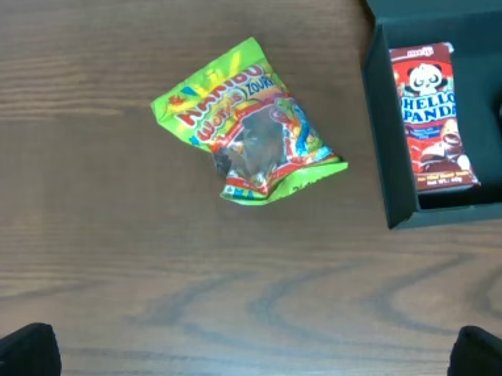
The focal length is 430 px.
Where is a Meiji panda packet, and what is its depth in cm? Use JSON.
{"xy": [423, 75], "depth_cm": 39.9}
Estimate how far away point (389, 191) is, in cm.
40.8
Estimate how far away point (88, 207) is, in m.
0.448
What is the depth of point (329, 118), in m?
0.455
